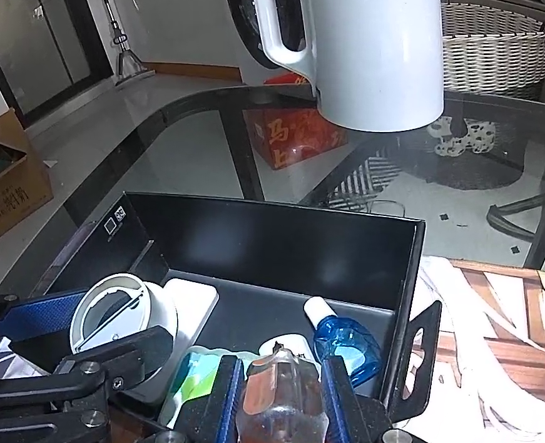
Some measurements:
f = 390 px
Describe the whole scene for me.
A gripper reaches over an open black box on a table, with a few small items in and around the box. A white container with a handle stands on a dark glass tabletop behind it, with a red box visible beyond. A cardboard box is on the floor at the left, and a woven basket-like surface is at the upper right.
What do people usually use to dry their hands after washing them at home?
A towel
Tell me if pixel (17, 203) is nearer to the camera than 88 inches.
yes
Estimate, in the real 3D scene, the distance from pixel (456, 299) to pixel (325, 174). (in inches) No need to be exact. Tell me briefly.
Just about 7 inches.
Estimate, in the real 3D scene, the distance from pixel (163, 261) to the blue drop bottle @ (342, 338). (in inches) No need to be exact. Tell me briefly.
It comes to 5 inches.
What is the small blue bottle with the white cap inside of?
A black box
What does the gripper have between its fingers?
A small clear bottle
